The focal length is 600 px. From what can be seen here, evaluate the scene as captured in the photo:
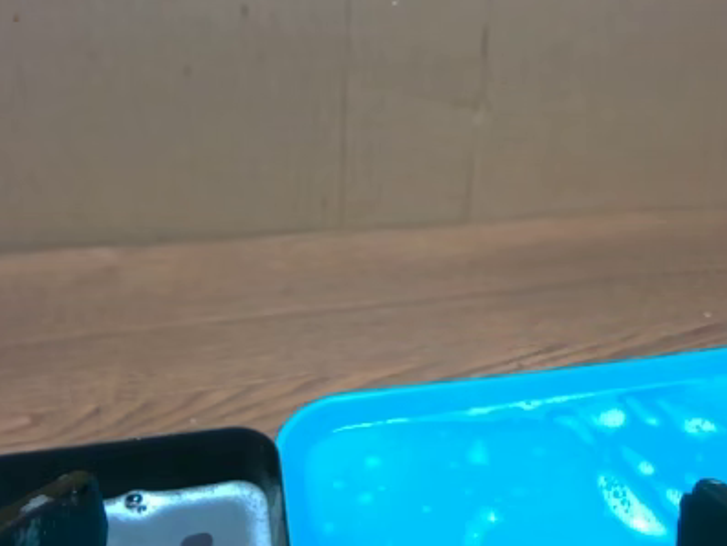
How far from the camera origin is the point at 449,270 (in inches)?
21.78

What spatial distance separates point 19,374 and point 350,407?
0.224 m

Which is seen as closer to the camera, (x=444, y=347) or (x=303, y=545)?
(x=303, y=545)

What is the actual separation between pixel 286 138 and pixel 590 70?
1.094 ft

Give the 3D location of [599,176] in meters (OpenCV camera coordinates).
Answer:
(0.280, -0.113, 0.694)

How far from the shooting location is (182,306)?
481 mm

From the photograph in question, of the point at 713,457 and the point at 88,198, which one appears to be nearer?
the point at 713,457

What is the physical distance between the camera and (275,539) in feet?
0.913

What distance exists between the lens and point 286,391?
392 mm

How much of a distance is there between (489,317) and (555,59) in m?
0.309

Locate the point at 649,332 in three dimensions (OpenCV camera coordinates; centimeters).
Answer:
(23.1, 4.8, 46.7)

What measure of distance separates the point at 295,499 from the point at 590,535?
0.151 metres

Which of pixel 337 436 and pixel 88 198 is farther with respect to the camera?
pixel 88 198

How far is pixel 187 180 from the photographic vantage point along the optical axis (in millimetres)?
574

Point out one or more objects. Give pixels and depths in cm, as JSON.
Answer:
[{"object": "turquoise tray", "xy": [575, 477], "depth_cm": 32.4}]

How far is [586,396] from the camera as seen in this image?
1.267ft

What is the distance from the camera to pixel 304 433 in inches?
13.42

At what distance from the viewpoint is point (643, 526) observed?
29.4cm
